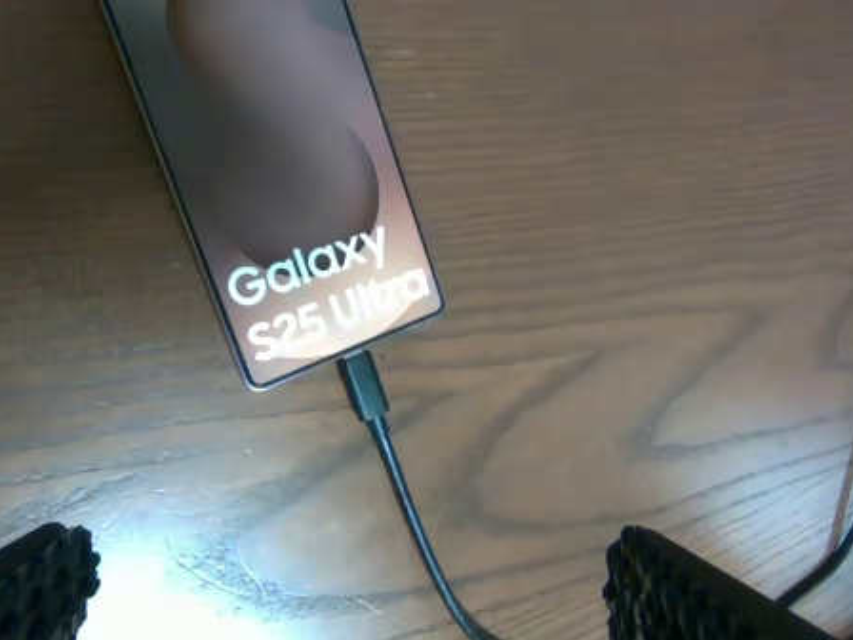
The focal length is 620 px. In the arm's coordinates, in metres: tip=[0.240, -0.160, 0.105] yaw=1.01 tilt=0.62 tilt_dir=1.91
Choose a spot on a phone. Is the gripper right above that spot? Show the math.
Phone: at (280, 174)
Where the gripper would land: (202, 452)
Gap right in the image ≈ 0.021 m
Gap up in the image ≈ 0.090 m
Image right, in the arm's axes = (cos(yaw), sin(yaw)) = (cos(1.01), sin(1.01)) = (0.532, 0.847)
Image up, in the arm's axes = (-sin(yaw), cos(yaw)) = (-0.847, 0.532)
Move = gap right × image right + gap up × image up = 0.021 × (0.532, 0.847) + 0.090 × (-0.847, 0.532) = (-0.065, 0.066) m
Goal = tip + move = (0.240, -0.160) + (-0.065, 0.066) = (0.175, -0.094) m
Distance to move = √((-0.065)² + 0.066²) = 0.093 m
Lined up (within 0.02 m)? 0.093 ≥ 0.02, so no
